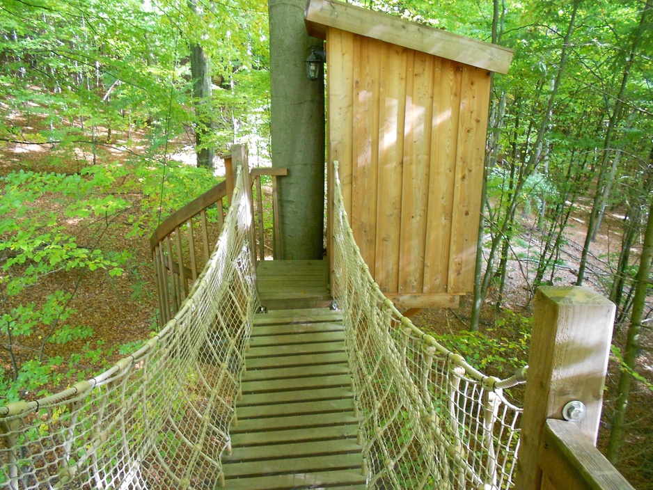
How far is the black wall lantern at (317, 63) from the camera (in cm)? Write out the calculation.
Opposite edges: (322, 46), (308, 78)
Real size ≈ 31.0 cm
Apparent size = √((322 − 308)² + (78 − 46)²) = 35 px
Focal length ≈ 420 px
Distance from the camera = focal length × real size ÷ apparent size = 420 × 31.0 ÷ 35 = 372.0 cm
